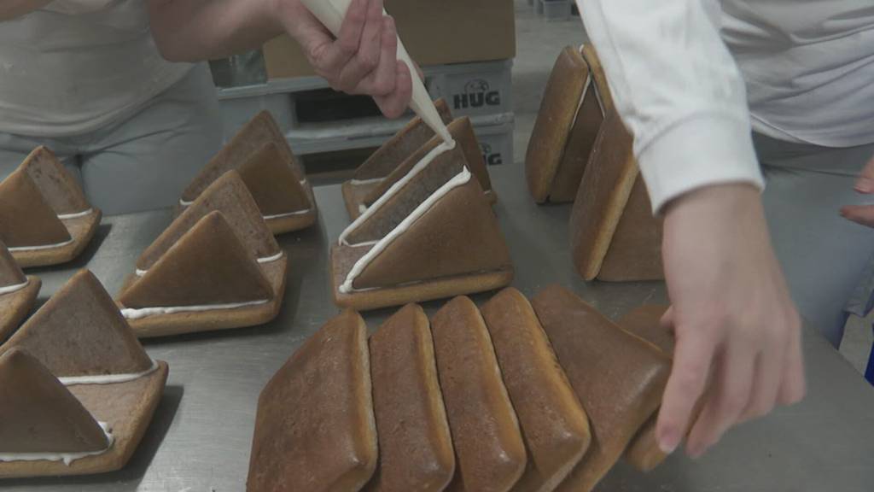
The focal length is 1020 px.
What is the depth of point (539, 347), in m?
0.623
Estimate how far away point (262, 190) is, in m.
0.841
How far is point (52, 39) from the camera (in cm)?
89.4
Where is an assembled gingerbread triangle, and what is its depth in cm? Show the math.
Position in the image: (422, 240)
Opposite edges: (335, 290), (486, 202)
Span in pixels = sqrt((486 - 335)^2 + (290 - 202)^2) = 175 px
Actual span: about 13.0 cm
Distance = focal length * actual span / span in pixels = 1020 * 13.0 / 175 = 75.8 cm
